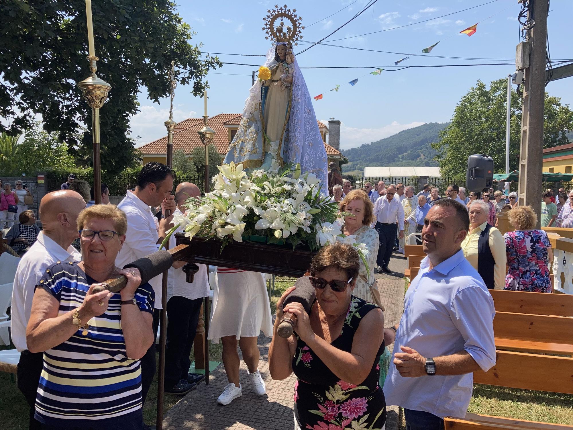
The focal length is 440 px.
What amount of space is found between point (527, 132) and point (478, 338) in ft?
21.7

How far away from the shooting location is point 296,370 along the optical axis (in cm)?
222

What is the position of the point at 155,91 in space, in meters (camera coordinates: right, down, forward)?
(-4.35, -4.10, 14.73)

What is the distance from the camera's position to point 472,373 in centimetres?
243

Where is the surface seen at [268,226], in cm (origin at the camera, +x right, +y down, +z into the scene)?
(-10, 6, 248)

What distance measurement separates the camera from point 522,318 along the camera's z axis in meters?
4.54

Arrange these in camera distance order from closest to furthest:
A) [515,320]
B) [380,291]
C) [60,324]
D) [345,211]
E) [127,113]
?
1. [60,324]
2. [345,211]
3. [515,320]
4. [380,291]
5. [127,113]

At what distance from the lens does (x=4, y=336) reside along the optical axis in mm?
5410

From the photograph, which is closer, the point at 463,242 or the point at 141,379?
the point at 141,379

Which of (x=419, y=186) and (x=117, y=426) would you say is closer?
(x=117, y=426)

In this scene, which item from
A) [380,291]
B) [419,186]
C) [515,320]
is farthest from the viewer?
[419,186]

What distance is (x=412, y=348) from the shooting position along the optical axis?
251 cm

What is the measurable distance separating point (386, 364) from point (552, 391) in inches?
55.0

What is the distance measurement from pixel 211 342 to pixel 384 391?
12.9 ft

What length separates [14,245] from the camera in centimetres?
772

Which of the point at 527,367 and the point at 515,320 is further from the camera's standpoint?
the point at 515,320

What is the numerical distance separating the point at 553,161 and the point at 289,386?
3907cm

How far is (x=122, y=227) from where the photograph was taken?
7.88 ft

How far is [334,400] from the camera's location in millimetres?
2203

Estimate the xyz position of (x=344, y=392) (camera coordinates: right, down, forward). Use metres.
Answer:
(0.29, 0.88, 2.20)

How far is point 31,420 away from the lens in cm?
259

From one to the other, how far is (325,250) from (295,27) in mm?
2766

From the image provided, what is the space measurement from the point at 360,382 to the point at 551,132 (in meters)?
57.9
